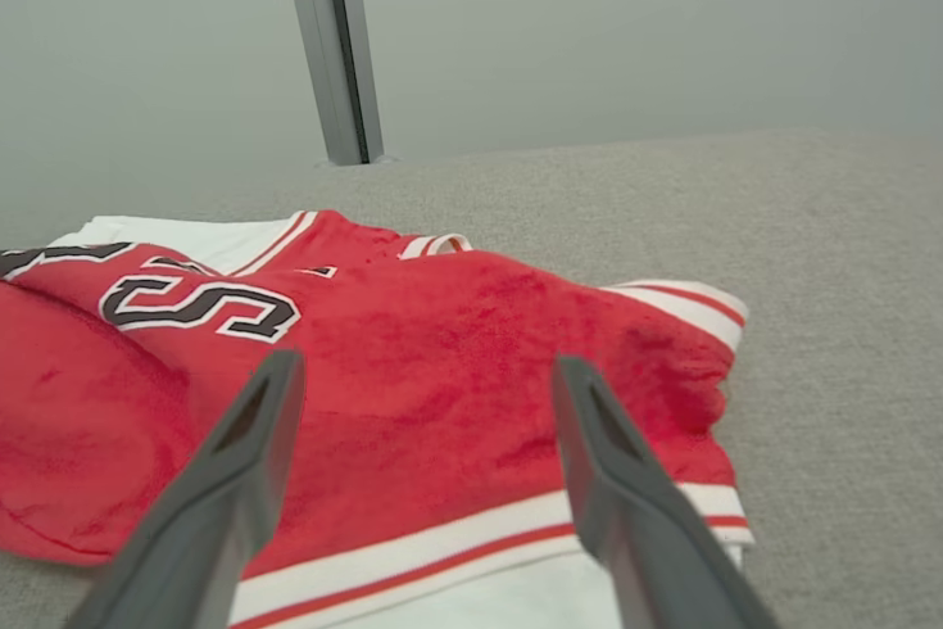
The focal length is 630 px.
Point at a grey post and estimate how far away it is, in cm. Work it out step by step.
Pixel: (329, 25)
Edges: (299, 27), (365, 13)
Size in pixels = sqrt((365 - 299)^2 + (27 - 13)^2) = 67 px
Actual size: about 6.6 cm
Distance = focal length * actual size / size in pixels = 630 * 6.6 / 67 = 62.1 cm
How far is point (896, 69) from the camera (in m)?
0.606
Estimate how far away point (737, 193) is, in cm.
32.9
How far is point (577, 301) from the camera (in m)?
0.188
